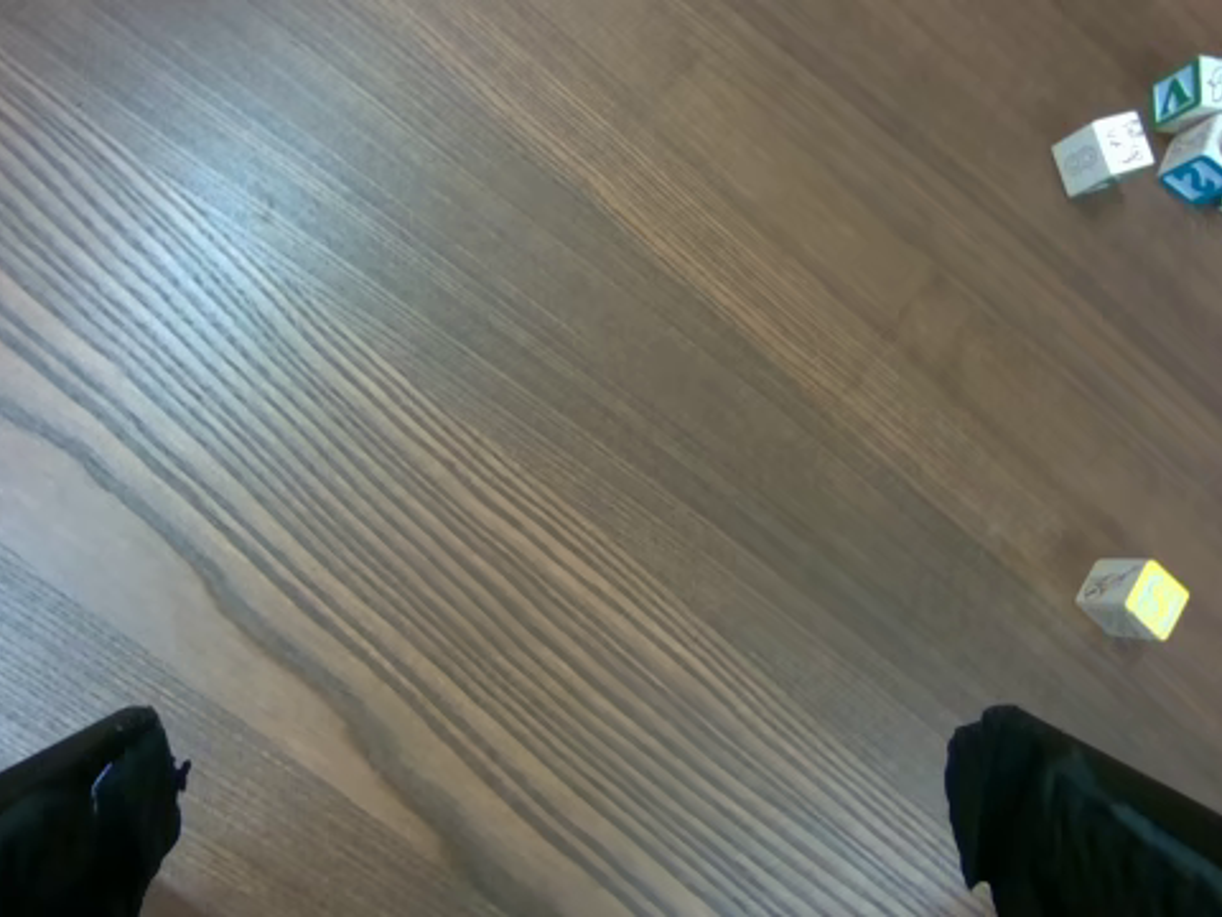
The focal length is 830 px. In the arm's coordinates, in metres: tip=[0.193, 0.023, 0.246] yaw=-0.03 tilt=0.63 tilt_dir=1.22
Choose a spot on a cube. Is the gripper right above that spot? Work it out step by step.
Cube: at (1136, 599)
Spot straight below the gripper: (431, 620)
Offset right in the picture ≈ 0.334 m
Offset up in the picture ≈ 0.010 m
Picture right, in the arm's axes = (cos(yaw), sin(yaw)) = (cos(-0.03), sin(-0.03)) = (1.000, -0.030)
Picture up, in the arm's axes = (-sin(yaw), cos(yaw)) = (0.030, 1.000)
Move = offset right × picture right + offset up × picture up = 0.334 × (1.000, -0.030) + 0.010 × (0.030, 1.000) = (0.334, 0.000) m
Target = tip + move = (0.193, 0.023) + (0.334, 0.000) = (0.527, 0.023) m
Length of the move = √(0.334² + 0.000²) = 0.334 m
Lined up (within 0.02 m)? 0.334 ≥ 0.02, so no
